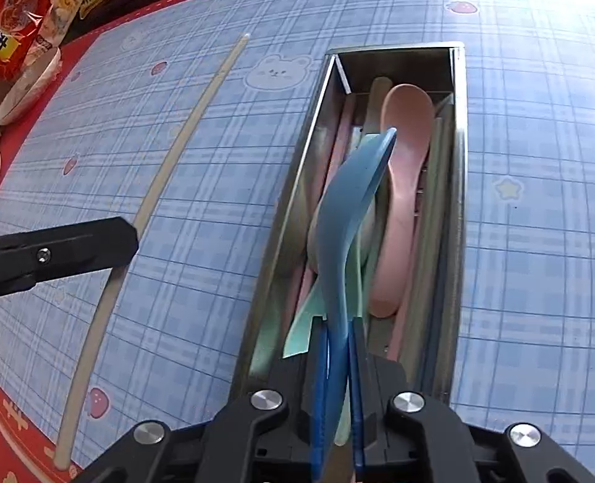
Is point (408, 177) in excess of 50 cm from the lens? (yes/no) no
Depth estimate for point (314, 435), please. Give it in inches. 2.8 in
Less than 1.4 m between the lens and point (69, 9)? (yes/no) yes
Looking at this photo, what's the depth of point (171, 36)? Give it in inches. 18.0 in
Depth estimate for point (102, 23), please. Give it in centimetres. 72.7 cm
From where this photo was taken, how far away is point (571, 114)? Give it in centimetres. 20.1 cm
